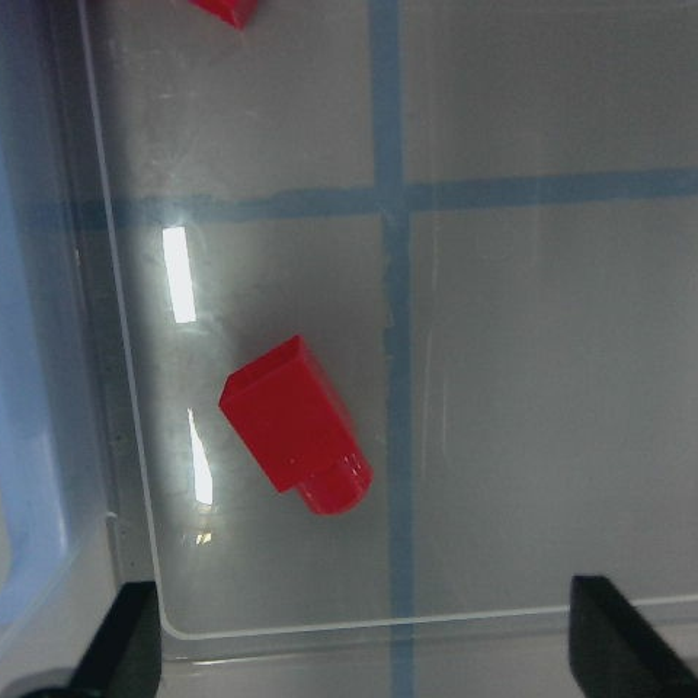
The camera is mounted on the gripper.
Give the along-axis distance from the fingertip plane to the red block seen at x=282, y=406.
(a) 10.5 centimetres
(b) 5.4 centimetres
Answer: (b) 5.4 centimetres
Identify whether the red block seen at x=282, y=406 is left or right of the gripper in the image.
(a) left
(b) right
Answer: (a) left
